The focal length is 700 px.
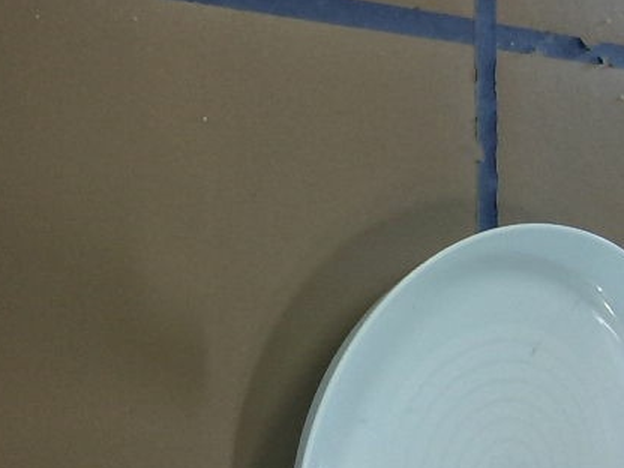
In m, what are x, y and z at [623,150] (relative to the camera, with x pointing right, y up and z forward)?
(0.125, 0.034, 0.289)

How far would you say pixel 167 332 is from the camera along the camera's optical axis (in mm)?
203

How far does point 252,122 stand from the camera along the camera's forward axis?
217 mm

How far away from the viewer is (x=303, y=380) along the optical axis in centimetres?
22.3

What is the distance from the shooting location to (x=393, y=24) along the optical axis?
241mm

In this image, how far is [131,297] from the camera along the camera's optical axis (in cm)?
19.9

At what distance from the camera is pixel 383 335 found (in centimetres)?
22.4

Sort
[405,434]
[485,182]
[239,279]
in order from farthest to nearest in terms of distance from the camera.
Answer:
1. [485,182]
2. [405,434]
3. [239,279]

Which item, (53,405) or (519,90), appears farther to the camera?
(519,90)

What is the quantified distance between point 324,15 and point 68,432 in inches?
5.94

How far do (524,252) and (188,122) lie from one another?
0.125m

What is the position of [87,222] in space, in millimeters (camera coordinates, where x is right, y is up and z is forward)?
(-63, 3, 194)

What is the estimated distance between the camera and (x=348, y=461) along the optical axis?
224mm

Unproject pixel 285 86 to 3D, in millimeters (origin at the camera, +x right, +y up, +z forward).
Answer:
(-8, 47, 222)

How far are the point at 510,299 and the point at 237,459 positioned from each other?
0.365 feet

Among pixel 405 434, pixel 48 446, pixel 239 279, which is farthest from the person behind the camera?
pixel 405 434

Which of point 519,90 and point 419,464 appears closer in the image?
point 419,464

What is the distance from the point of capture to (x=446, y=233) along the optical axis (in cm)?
24.9

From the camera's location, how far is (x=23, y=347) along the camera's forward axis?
0.186 metres

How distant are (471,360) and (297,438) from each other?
0.068 meters

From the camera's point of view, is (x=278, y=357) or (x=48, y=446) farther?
(x=278, y=357)

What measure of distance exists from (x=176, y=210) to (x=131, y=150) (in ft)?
0.072

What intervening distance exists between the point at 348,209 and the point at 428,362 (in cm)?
5.8
